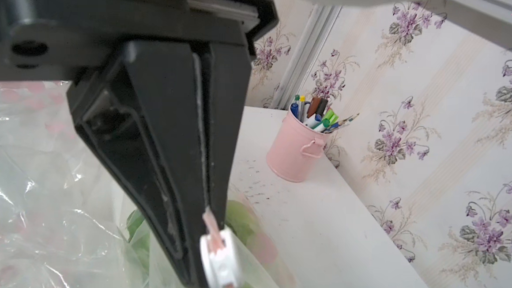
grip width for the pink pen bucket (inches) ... 3.3
